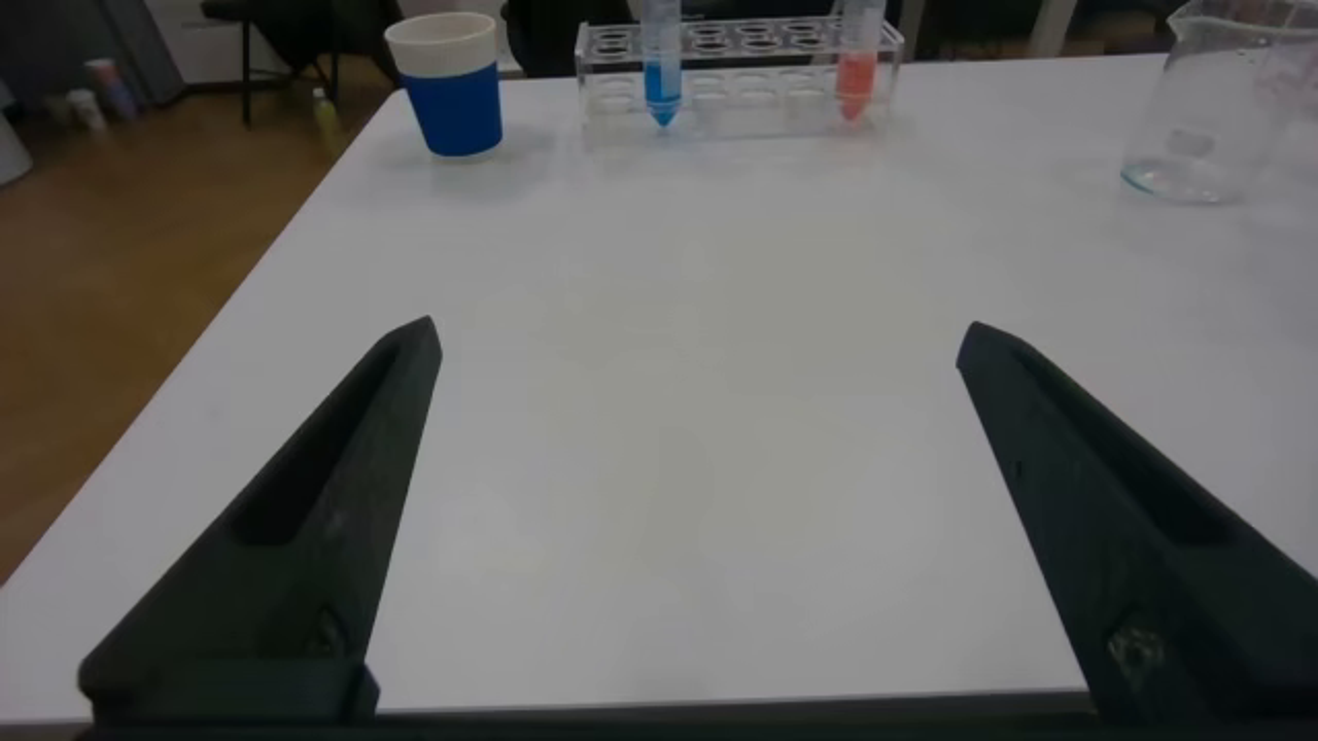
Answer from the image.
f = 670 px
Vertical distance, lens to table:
0.22 metres
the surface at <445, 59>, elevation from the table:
0.08 metres
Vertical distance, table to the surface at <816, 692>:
0.00 metres
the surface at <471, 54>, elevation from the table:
0.08 metres
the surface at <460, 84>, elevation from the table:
0.06 metres
